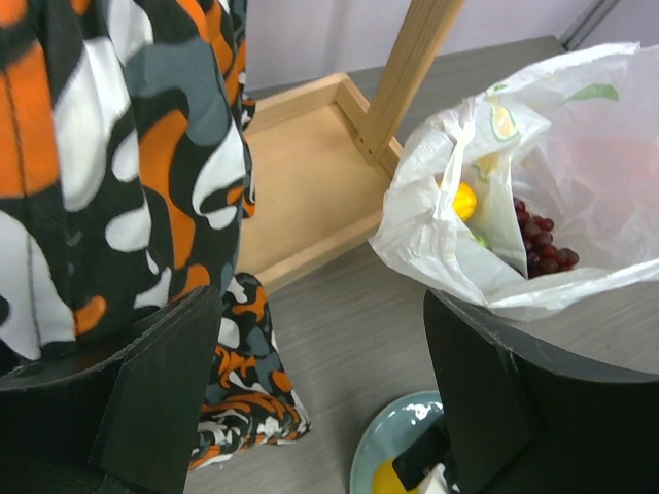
0.15 m — is the surface at (x=629, y=270) closer than that to the camera?
no
When you look at this photo, can you tell me which of the two, the surface at (x=498, y=73) or the surface at (x=342, y=442), is positioned farther away from the camera that took it? Use a full sentence.
Of the surface at (x=498, y=73) and the surface at (x=342, y=442), the more distant from the viewpoint is the surface at (x=498, y=73).
Depth order question: does the surface at (x=388, y=252) come after the surface at (x=168, y=325) going away from the camera?
yes
At what distance from the camera does the surface at (x=220, y=177) appear? Roughly is fine. Use a full sentence.
In this image, the depth of the surface at (x=220, y=177) is roughly 0.16 m.
Depth reading at the surface at (x=248, y=298)? Roughly is fine. Use a full sentence.
From the look of it, the surface at (x=248, y=298) is 0.44 m from the camera.
In the actual world, the surface at (x=342, y=442) is how far from the surface at (x=248, y=298)? Roughly is fine. Use a full sentence.
distance from the surface at (x=342, y=442) to the surface at (x=248, y=298) is roughly 0.20 m
